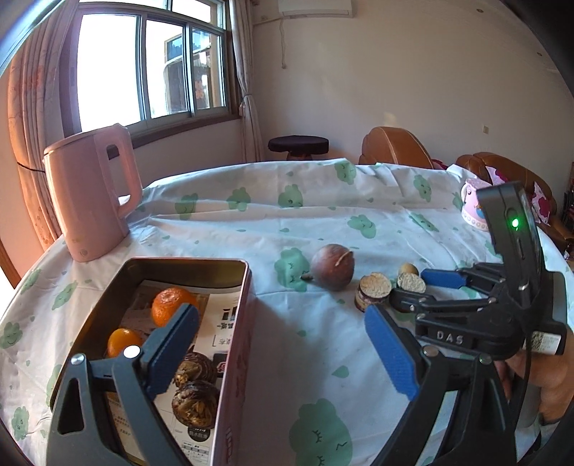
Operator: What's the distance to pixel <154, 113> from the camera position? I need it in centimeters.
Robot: Around 111.1 cm.
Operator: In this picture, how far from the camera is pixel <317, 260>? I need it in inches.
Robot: About 8.5 in.
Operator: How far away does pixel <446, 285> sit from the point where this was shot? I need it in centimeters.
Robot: Estimated at 17.9 cm.
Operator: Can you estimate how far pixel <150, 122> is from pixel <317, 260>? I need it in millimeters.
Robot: Somewhere around 1471 mm.
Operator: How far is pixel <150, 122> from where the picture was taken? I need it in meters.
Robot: Close to 1.072 m.
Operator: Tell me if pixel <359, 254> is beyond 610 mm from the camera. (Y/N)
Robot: N.
